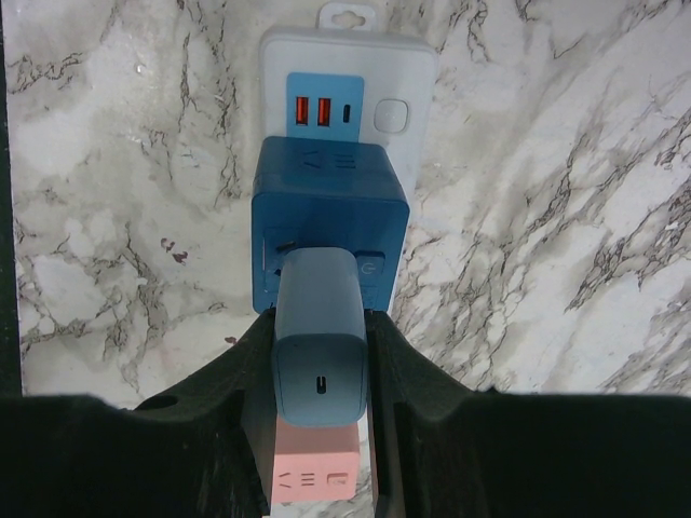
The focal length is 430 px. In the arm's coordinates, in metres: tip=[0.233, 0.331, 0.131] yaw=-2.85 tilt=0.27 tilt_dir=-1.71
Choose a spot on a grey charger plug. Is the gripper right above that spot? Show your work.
Grey charger plug: pixel (319, 345)
Spot straight below the gripper: (332, 317)
Error right in the image ≈ -0.006 m
Error up in the image ≈ 0.015 m (measured in the arm's xy plane; from this camera angle, the point appears below the landing spot)
Image right, in the arm's axes = (cos(yaw), sin(yaw)) = (cos(-2.85), sin(-2.85)) = (-0.958, -0.287)
Image up, in the arm's axes = (-sin(yaw), cos(yaw)) = (0.287, -0.958)
Move = error right * image right + error up * image up = -0.006 * (-0.958, -0.287) + 0.015 * (0.287, -0.958) = (0.010, -0.013) m
New position = tip + move = (0.233, 0.331) + (0.010, -0.013) = (0.243, 0.318) m
Distance to move = sqrt(0.010^2 + (-0.013)^2) = 0.016 m
Lined up (within 0.02 m)? 0.016 < 0.02, so yes
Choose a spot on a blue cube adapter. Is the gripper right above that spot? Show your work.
Blue cube adapter: pixel (329, 232)
Spot straight below the gripper: (332, 317)
Error right in the image ≈ 0.001 m
Error up in the image ≈ 0.018 m
Image right, in the arm's axes = (cos(yaw), sin(yaw)) = (cos(-2.85), sin(-2.85)) = (-0.958, -0.287)
Image up, in the arm's axes = (-sin(yaw), cos(yaw)) = (0.287, -0.958)
Move = error right * image right + error up * image up = 0.001 * (-0.958, -0.287) + 0.018 * (0.287, -0.958) = (0.004, -0.018) m
New position = tip + move = (0.233, 0.331) + (0.004, -0.018) = (0.237, 0.313) m
Distance to move = sqrt(0.004^2 + (-0.018)^2) = 0.018 m
Lined up (within 0.02 m)? 0.018 < 0.02, so yes
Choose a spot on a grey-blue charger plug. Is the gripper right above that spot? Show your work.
Grey-blue charger plug: pixel (319, 286)
Spot straight below the gripper: (332, 317)
Error right in the image ≈ -0.004 m
Error up in the image ≈ 0.019 m
Image right, in the arm's axes = (cos(yaw), sin(yaw)) = (cos(-2.85), sin(-2.85)) = (-0.958, -0.287)
Image up, in the arm's axes = (-sin(yaw), cos(yaw)) = (0.287, -0.958)
Move = error right * image right + error up * image up = -0.004 * (-0.958, -0.287) + 0.019 * (0.287, -0.958) = (0.009, -0.017) m
New position = tip + move = (0.233, 0.331) + (0.009, -0.017) = (0.242, 0.314) m
Distance to move = sqrt(0.009^2 + (-0.017)^2) = 0.019 m
Lined up (within 0.02 m)? 0.019 < 0.02, so yes
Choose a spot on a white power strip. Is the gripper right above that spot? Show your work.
White power strip: pixel (405, 81)
Spot straight below the gripper: (332, 317)
Error right in the image ≈ 0.042 m
Error up in the image ≈ 0.059 m
Image right, in the arm's axes = (cos(yaw), sin(yaw)) = (cos(-2.85), sin(-2.85)) = (-0.958, -0.287)
Image up, in the arm's axes = (-sin(yaw), cos(yaw)) = (0.287, -0.958)
Move = error right * image right + error up * image up = 0.042 * (-0.958, -0.287) + 0.059 * (0.287, -0.958) = (-0.023, -0.069) m
New position = tip + move = (0.233, 0.331) + (-0.023, -0.069) = (0.210, 0.262) m
Distance to move = sqrt((-0.023)^2 + (-0.069)^2) = 0.073 m
Lined up (within 0.02 m)? 0.073 >= 0.02, so no
